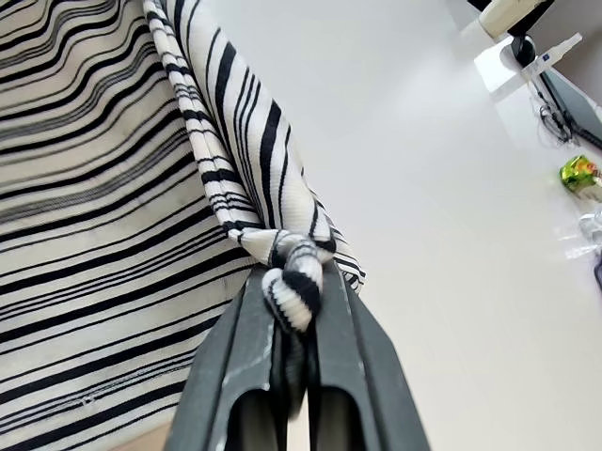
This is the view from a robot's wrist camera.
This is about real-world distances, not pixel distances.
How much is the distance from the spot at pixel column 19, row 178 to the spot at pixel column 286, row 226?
15.5 centimetres.
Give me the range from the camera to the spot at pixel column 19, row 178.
14.4 centimetres.
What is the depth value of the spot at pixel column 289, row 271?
7.0 centimetres.
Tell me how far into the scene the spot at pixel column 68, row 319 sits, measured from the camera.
12.8 centimetres.
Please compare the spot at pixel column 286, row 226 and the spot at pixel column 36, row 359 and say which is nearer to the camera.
The spot at pixel column 286, row 226.
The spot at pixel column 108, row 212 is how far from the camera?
15.0 centimetres.
